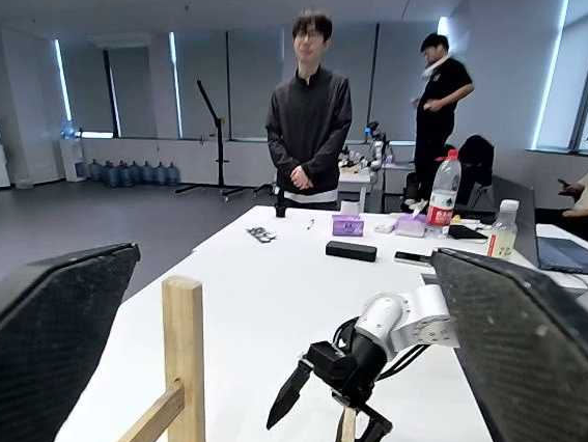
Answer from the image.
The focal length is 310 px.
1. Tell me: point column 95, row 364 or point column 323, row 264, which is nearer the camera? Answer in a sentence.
Point column 95, row 364 is closer.
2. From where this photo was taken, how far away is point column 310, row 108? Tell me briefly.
156.7 cm, roughly.
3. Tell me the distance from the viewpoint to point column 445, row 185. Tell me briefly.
Approximately 122.3 cm.
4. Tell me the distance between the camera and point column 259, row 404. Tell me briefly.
Somewhere near 44.4 cm.
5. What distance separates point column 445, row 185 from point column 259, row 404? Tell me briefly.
About 108.3 cm apart.
